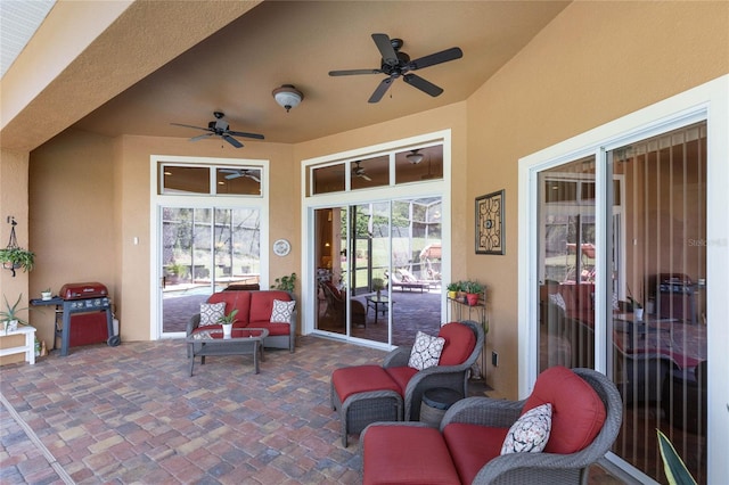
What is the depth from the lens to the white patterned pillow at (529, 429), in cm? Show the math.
Edge pixels: (550, 403), (500, 454)
Real span parallel to the image plane ≈ 37.4 cm
Span in pixels = √((550 − 500)² + (454 − 403)²) = 71 px
Focal length ≈ 340 px
Distance = focal length × real span / span in pixels = 340 × 37.4 / 71 = 179.1 cm
